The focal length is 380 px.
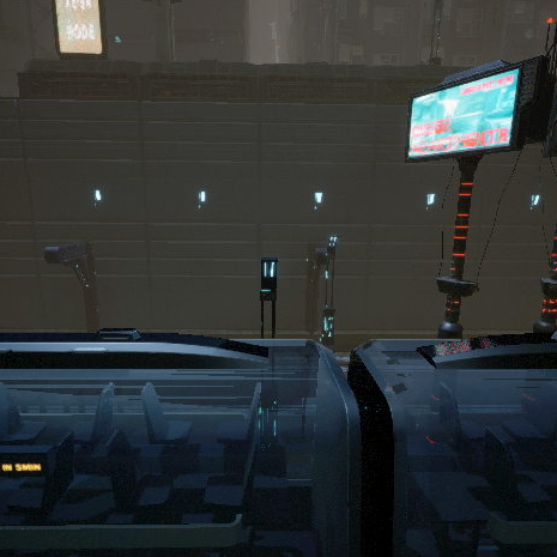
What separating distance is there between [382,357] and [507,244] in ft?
33.0

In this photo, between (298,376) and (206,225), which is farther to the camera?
(206,225)

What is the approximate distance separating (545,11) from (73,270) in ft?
125

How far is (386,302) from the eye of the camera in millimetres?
21824

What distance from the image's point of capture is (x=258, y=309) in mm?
21576

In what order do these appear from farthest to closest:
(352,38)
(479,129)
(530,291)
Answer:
(352,38)
(530,291)
(479,129)

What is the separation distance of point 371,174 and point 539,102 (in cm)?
1339

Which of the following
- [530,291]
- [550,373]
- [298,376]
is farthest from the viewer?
[530,291]

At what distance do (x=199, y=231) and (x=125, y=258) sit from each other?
4.32m

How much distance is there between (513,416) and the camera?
20.1ft

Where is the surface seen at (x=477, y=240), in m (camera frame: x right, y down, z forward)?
(10.81, -2.07, 21.22)

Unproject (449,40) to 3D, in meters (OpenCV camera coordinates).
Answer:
(12.38, -17.26, 28.63)

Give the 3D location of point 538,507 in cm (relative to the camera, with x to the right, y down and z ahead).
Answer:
(286, 253, 422)

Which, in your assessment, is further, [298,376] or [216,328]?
[216,328]

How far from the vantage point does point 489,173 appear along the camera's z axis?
67.7ft

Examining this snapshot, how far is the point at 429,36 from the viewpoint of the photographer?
92.9 ft

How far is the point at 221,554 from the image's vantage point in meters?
4.68

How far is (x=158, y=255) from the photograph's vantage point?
812 inches

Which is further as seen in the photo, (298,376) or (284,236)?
(284,236)

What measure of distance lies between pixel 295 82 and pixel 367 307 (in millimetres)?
12523

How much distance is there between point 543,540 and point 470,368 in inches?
71.9

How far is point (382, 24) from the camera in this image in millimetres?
29714

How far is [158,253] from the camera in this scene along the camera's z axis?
20571mm
